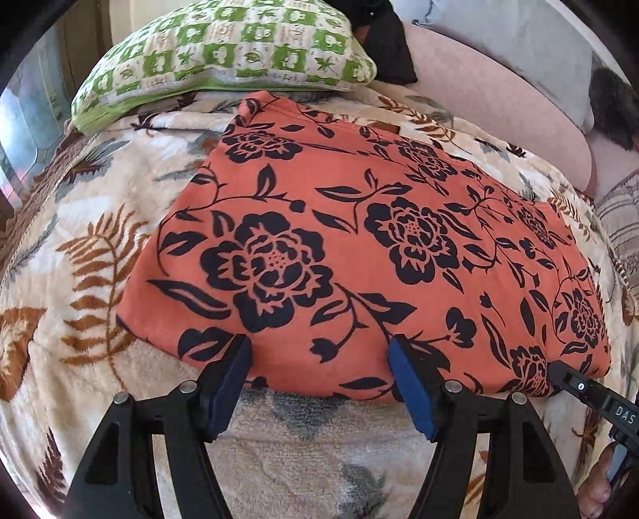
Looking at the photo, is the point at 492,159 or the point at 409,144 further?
the point at 492,159

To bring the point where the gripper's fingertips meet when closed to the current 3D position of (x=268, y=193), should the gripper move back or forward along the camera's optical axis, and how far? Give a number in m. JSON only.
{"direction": "forward", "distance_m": 0.026}

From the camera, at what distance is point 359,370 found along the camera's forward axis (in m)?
0.112

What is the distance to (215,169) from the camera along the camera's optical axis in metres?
0.166

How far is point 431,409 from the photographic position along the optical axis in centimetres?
6.5

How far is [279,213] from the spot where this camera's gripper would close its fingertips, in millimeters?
79

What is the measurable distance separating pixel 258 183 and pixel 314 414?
0.501 ft

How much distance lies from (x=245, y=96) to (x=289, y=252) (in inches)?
12.03

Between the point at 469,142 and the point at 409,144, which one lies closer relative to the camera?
the point at 409,144

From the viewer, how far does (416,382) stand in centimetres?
8.0

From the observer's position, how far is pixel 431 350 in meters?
0.119

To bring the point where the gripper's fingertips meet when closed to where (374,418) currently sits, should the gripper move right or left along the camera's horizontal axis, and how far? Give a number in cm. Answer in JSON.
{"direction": "right", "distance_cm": 3.2}

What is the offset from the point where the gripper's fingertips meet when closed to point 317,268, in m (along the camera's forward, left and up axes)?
(0.004, 0.000, 0.038)

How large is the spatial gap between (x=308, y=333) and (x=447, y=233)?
131 millimetres

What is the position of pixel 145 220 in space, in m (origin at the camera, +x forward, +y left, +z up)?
(0.167, 0.147, 0.046)

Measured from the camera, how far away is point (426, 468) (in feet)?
0.345

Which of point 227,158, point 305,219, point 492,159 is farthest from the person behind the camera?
point 492,159

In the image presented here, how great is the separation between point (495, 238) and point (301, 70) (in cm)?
30.6

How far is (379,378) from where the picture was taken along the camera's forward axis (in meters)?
0.112

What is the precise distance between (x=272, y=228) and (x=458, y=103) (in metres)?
0.464

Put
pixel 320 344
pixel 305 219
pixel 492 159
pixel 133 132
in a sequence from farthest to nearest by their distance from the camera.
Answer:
pixel 492 159, pixel 133 132, pixel 305 219, pixel 320 344

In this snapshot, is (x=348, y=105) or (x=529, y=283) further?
(x=348, y=105)

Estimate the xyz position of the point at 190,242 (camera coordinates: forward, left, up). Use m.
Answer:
(0.130, 0.075, 0.019)

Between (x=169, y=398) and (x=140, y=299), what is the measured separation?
0.067 meters

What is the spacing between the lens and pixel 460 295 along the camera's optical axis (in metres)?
0.140

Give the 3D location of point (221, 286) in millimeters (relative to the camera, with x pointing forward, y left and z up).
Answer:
(122, 51, -6)

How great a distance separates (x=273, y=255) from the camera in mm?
135
